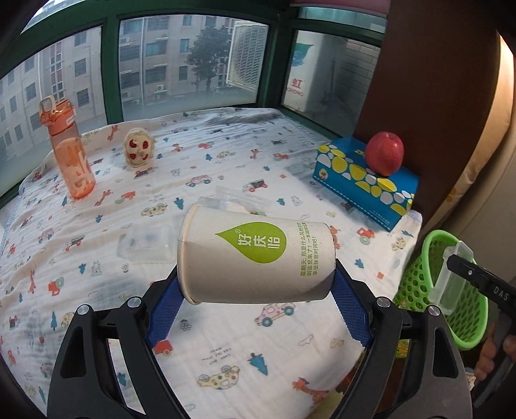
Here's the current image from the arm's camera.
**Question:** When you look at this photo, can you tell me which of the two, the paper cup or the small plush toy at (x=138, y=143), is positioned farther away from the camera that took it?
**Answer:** The small plush toy

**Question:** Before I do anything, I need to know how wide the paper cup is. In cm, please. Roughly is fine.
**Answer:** About 5 cm

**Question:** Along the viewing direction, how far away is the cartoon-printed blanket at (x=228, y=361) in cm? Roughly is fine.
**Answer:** About 17 cm

